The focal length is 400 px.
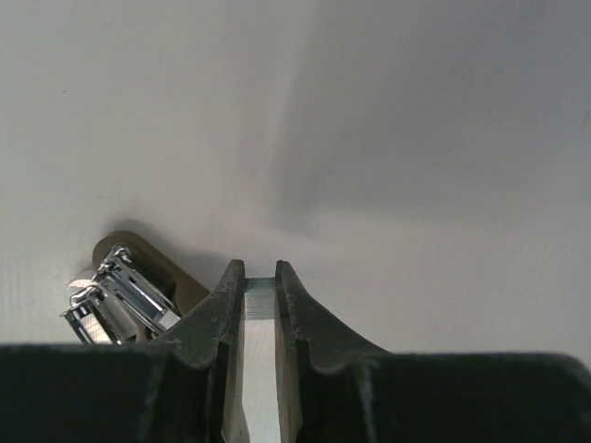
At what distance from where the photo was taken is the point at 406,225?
17.2 cm

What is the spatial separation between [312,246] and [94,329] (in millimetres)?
104

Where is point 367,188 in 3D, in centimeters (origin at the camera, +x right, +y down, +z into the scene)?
(3.0, -1.4, 16.8)

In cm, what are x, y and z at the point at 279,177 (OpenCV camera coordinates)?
(-0.7, -1.9, 16.8)

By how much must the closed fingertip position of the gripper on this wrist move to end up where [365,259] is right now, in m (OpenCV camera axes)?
(0.044, 0.000, 0.029)

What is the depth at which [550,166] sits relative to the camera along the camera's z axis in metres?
0.163

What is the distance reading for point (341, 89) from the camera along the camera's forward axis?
0.156 metres

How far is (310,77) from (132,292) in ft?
0.381

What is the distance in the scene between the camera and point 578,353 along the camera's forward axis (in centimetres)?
18.9

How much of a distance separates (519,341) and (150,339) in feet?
0.556

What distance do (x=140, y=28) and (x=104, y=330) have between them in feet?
0.426

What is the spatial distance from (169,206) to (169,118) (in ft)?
0.125

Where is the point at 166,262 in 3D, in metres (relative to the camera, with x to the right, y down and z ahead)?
(-0.059, 0.019, 0.177)

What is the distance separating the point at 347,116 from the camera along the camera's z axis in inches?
6.27

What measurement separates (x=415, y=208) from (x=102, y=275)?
0.139m

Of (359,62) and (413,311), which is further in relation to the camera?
(413,311)

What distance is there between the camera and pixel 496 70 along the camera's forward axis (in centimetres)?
15.3

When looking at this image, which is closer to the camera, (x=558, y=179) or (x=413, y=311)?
(x=558, y=179)

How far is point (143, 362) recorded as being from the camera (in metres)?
0.032

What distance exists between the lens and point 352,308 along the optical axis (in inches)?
7.32

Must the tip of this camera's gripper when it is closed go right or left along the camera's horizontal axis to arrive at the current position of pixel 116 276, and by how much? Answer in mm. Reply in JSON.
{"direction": "left", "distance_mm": 66}

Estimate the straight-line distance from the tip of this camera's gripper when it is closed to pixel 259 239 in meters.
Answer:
0.030

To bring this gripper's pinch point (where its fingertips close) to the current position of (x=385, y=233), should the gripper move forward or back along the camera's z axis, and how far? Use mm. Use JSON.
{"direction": "forward", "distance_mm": 25}

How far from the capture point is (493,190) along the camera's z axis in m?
0.167
